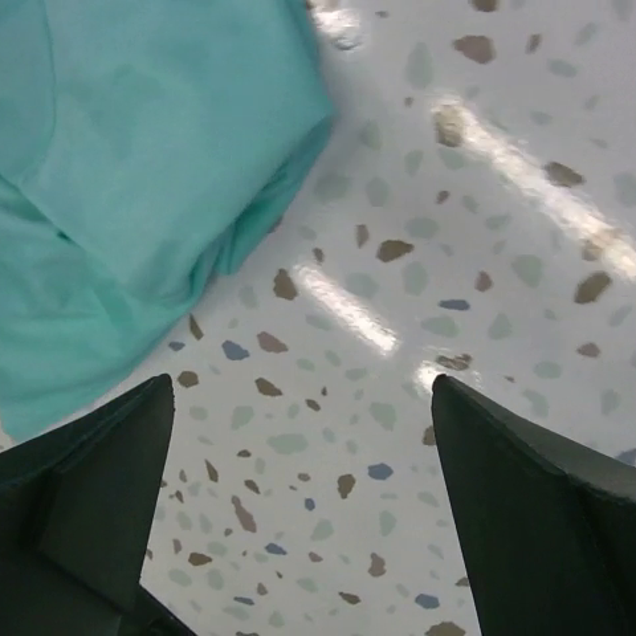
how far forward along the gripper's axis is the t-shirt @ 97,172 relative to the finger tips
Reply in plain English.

7.1 inches forward.

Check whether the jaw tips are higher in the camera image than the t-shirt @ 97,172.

No.

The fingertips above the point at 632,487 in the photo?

Yes.

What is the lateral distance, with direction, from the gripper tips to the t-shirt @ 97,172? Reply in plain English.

About 4.7 inches to the left, I think.

